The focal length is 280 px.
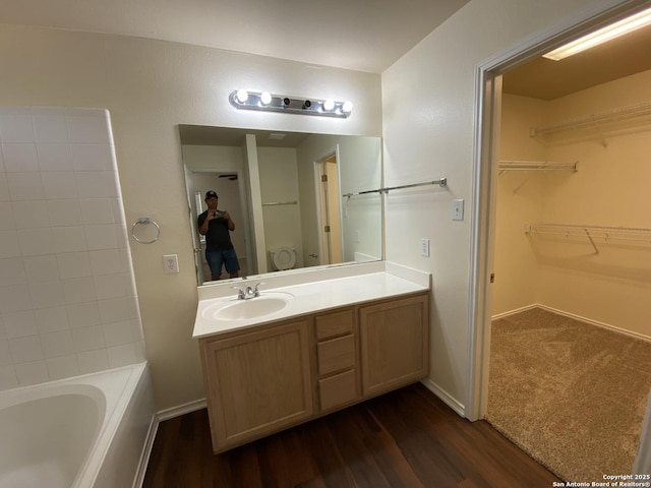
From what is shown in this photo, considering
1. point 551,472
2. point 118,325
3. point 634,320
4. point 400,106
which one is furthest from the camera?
point 634,320

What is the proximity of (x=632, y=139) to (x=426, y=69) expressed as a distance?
2151mm

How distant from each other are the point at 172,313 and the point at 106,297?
14.5 inches

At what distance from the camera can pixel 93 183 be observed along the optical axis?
154 cm

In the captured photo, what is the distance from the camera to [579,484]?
1.27 m

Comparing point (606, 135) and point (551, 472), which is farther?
point (606, 135)

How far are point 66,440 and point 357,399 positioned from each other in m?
1.59

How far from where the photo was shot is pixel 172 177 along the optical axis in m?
1.69

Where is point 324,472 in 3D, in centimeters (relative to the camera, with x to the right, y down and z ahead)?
(0, 118, 142)

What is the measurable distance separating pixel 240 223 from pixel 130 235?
64cm

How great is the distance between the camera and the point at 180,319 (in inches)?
70.7

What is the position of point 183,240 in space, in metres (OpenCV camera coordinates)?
(-0.90, -0.02, 1.75)

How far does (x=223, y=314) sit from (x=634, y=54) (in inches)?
131

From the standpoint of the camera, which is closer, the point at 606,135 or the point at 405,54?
the point at 405,54

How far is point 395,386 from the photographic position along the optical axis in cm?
187

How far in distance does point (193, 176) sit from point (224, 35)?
82 centimetres

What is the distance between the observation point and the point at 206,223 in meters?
1.82

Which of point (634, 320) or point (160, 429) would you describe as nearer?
point (160, 429)

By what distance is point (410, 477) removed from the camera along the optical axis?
1.37 metres

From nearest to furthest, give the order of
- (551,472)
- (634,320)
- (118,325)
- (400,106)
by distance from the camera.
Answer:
1. (551,472)
2. (118,325)
3. (400,106)
4. (634,320)

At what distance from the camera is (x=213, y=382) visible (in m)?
1.39

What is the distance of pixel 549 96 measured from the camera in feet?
9.14

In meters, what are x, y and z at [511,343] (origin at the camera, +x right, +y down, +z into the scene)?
(1.70, 0.91, 2.53)
